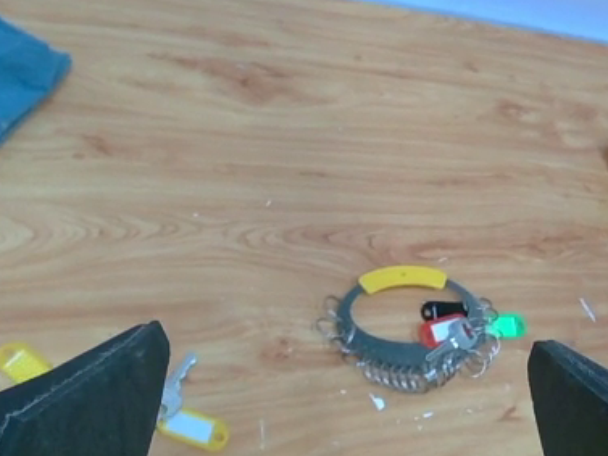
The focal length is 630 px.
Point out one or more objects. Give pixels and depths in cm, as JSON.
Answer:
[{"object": "green tag", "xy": [508, 324], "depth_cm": 54.4}]

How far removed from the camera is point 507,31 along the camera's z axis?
0.82 m

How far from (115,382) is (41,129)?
0.45 metres

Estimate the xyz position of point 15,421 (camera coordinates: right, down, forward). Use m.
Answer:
(-0.041, 0.028, 0.091)

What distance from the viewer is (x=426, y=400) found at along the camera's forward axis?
0.48 metres

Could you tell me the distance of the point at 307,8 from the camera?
0.71 m

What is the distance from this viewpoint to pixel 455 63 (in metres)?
0.74

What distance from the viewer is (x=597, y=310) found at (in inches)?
23.32

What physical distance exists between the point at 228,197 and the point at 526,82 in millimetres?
435

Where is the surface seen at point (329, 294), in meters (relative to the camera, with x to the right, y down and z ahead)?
(0.021, 0.054, 0.514)

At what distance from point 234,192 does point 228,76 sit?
13.8cm

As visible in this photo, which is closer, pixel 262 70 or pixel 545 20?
pixel 262 70

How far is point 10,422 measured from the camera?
0.296 feet

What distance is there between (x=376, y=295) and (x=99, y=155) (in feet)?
0.83

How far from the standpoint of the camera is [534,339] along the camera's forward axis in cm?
54.9

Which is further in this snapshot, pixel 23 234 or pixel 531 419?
pixel 531 419

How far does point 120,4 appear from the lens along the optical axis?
2.064 feet

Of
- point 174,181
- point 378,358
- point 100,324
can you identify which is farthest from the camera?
point 174,181
